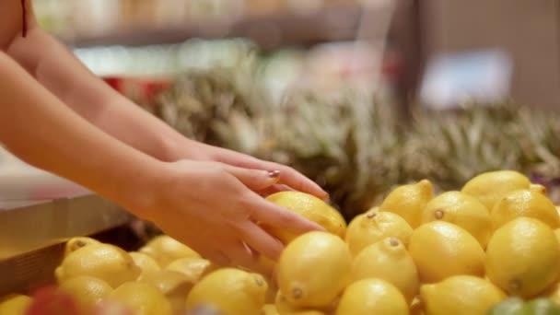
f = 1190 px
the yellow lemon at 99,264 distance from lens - 113 cm
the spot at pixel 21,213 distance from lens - 116 cm
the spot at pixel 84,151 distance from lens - 103 cm
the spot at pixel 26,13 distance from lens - 128 cm
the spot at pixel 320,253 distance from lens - 103 cm
